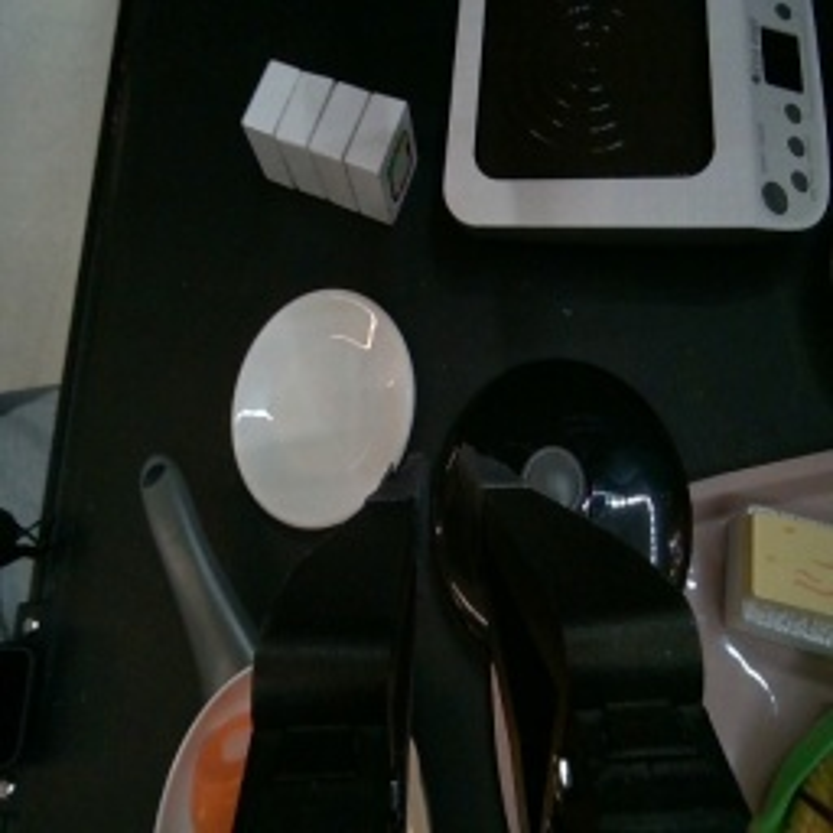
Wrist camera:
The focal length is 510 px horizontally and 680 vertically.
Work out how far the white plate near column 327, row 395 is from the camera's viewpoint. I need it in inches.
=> It's roughly 10.9 inches from the lens.
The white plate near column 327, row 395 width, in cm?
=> Roughly 9.9 centimeters.
